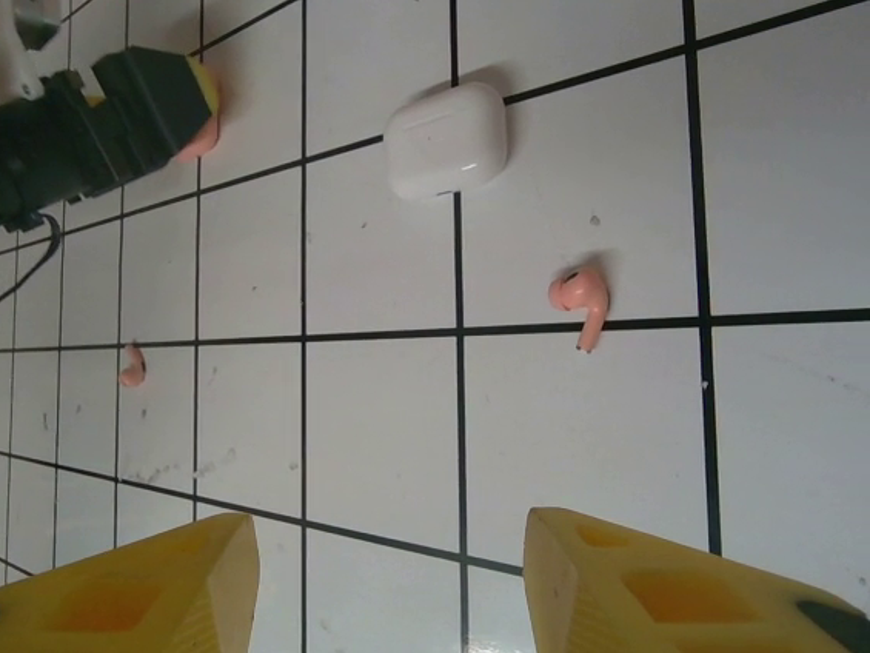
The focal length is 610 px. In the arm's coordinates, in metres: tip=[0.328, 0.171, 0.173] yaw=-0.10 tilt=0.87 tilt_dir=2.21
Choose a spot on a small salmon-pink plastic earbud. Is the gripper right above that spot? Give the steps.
Small salmon-pink plastic earbud: pixel (581, 288)
Where the gripper would land: (670, 456)
Offset right in the image ≈ -0.022 m
Offset up in the image ≈ 0.062 m
Image right, in the arm's axes = (cos(yaw), sin(yaw)) = (cos(-0.10), sin(-0.10)) = (0.995, -0.100)
Image up, in the arm's axes = (-sin(yaw), cos(yaw)) = (0.100, 0.995)
Move = offset right × image right + offset up × image up = -0.022 × (0.995, -0.100) + 0.062 × (0.100, 0.995) = (-0.016, 0.064) m
New position = tip + move = (0.328, 0.171) + (-0.016, 0.064) = (0.312, 0.235) m
Length of the move = √((-0.016)² + 0.064²) = 0.066 m
Lined up (within 0.02 m)? 0.066 ≥ 0.02, so no
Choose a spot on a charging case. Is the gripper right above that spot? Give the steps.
Charging case: pixel (447, 137)
Where the gripper would land: (670, 456)
Offset right in the image ≈ -0.074 m
Offset up in the image ≈ 0.134 m
Image right, in the arm's axes = (cos(yaw), sin(yaw)) = (cos(-0.10), sin(-0.10)) = (0.995, -0.100)
Image up, in the arm's axes = (-sin(yaw), cos(yaw)) = (0.100, 0.995)
Move = offset right × image right + offset up × image up = -0.074 × (0.995, -0.100) + 0.134 × (0.100, 0.995) = (-0.060, 0.141) m
New position = tip + move = (0.328, 0.171) + (-0.060, 0.141) = (0.268, 0.312) m
Length of the move = √((-0.060)² + 0.141²) = 0.153 m
Lined up (within 0.02 m)? 0.153 ≥ 0.02, so no
